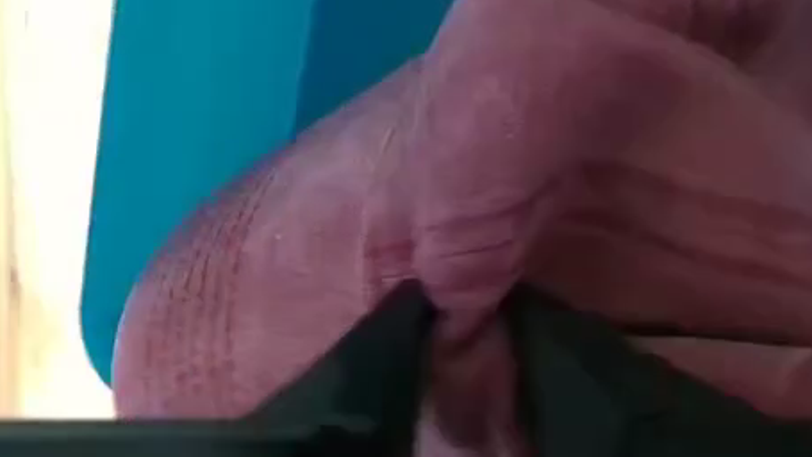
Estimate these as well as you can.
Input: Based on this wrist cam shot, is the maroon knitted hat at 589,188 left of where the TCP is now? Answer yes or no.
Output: No
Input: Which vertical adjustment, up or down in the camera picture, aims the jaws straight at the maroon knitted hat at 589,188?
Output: Up
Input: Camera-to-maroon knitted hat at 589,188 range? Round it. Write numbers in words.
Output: Ten centimetres
